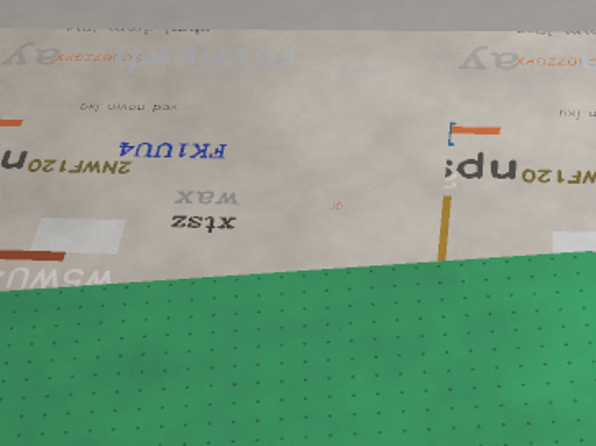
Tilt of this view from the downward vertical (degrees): 45°
